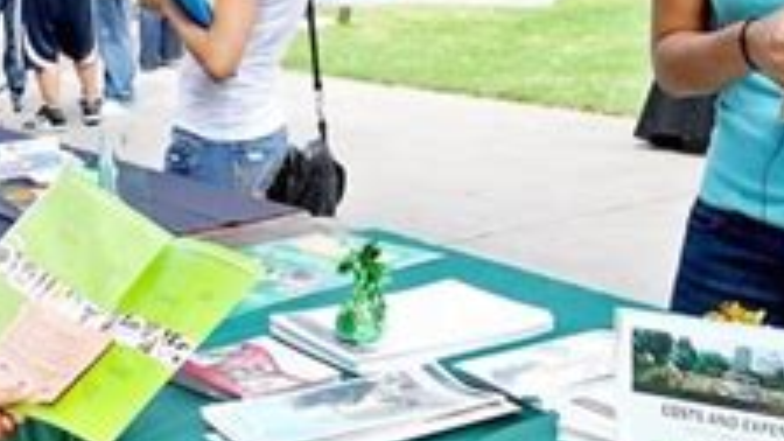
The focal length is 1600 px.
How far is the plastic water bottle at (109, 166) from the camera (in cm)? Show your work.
Endpoints: (106, 131), (110, 192)
Physical size ≈ 12.0 cm
Apparent size = √((110 - 106)² + (192 - 131)²) = 61 px
Distance = focal length × physical size / apparent size = 1600 × 12.0 / 61 = 314.8 cm
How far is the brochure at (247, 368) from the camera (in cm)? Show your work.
Endpoints: (174, 382), (340, 373)
Physical size ≈ 21.7 cm
Apparent size = √((340 - 174)² + (382 - 373)²) = 166 px
Distance = focal length × physical size / apparent size = 1600 × 21.7 / 166 = 209.2 cm
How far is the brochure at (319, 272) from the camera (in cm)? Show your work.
Endpoints: (240, 303), (439, 256)
Physical size ≈ 33.5 cm
Apparent size = √((439 - 240)² + (303 - 256)²) = 204 px
Distance = focal length × physical size / apparent size = 1600 × 33.5 / 204 = 262.7 cm
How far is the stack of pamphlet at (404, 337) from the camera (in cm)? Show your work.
Endpoints: (270, 330), (553, 317)
Physical size ≈ 39.3 cm
Apparent size = √((553 - 270)² + (330 - 317)²) = 283 px
Distance = focal length × physical size / apparent size = 1600 × 39.3 / 283 = 222.2 cm
